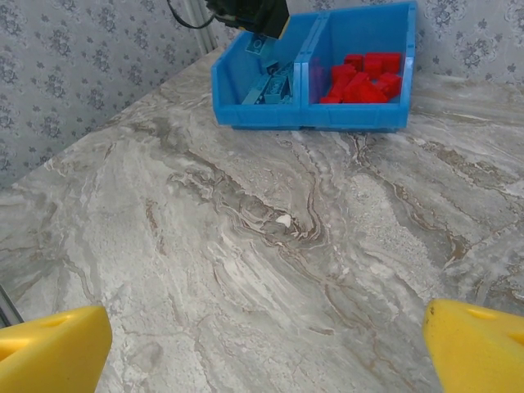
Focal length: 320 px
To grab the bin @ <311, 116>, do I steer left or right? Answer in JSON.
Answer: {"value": "right"}
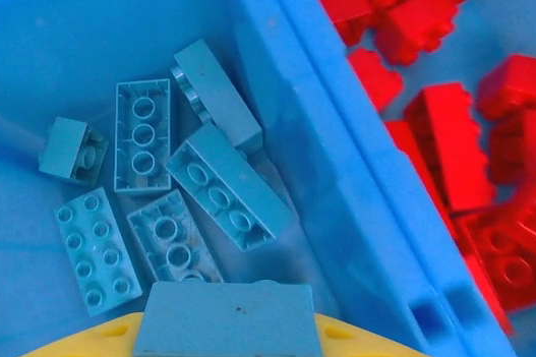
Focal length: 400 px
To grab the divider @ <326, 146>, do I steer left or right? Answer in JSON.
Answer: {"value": "right"}
